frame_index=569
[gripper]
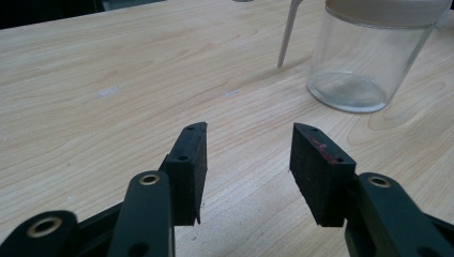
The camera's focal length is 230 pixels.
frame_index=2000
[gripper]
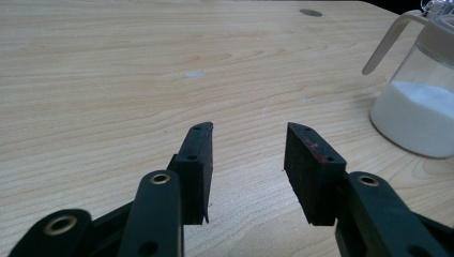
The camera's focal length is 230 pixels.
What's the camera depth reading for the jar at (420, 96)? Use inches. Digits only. 7.4
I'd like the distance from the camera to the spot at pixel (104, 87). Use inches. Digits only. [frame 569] 9.6
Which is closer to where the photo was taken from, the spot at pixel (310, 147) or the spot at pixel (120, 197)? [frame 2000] spot at pixel (310, 147)
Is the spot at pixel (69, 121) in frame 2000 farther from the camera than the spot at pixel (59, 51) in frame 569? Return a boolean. false
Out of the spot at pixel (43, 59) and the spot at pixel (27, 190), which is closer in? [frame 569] spot at pixel (27, 190)
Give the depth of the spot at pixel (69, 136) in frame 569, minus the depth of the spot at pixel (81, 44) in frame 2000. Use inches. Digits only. -3.5
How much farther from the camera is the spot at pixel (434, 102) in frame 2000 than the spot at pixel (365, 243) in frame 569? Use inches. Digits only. 4.7
